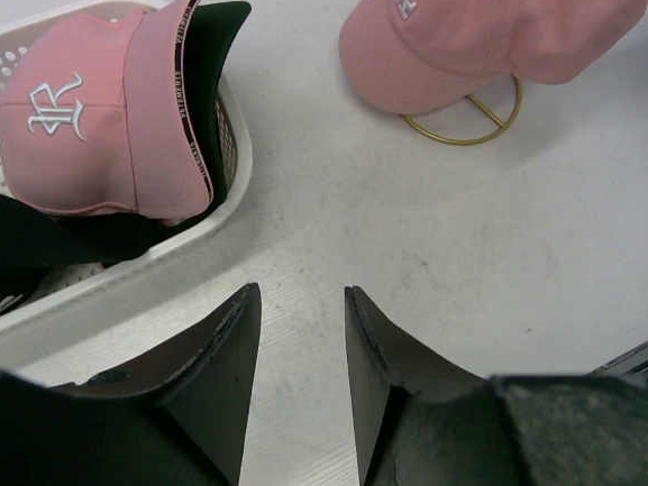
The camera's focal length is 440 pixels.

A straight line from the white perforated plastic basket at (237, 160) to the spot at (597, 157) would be 37.3cm long.
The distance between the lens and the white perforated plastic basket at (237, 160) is 34.4cm.
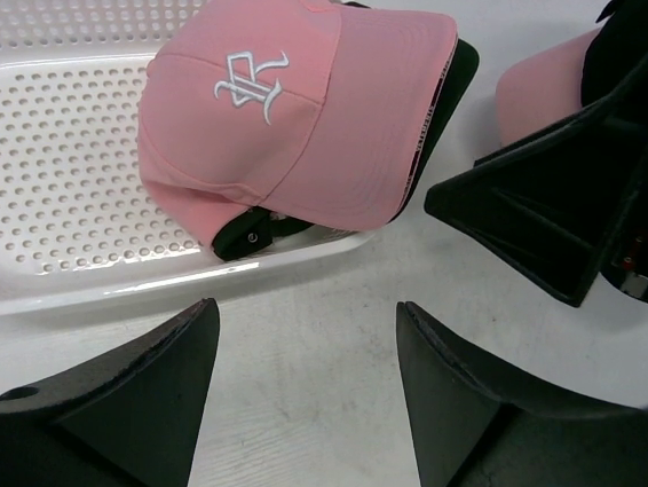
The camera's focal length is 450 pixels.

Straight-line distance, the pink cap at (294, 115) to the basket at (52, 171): 21.2cm.
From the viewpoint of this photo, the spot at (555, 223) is 17.0cm away.
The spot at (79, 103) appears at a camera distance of 37.7cm.
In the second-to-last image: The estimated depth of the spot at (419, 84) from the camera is 36.7cm.
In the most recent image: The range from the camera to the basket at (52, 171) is 36.2cm.
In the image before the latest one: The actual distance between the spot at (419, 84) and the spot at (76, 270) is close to 33.8cm.
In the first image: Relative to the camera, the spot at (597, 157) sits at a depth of 46.1cm.
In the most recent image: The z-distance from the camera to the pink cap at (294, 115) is 29.5cm.
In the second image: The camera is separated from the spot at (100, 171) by 37.1cm.
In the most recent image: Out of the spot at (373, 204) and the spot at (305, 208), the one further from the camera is the spot at (305, 208).
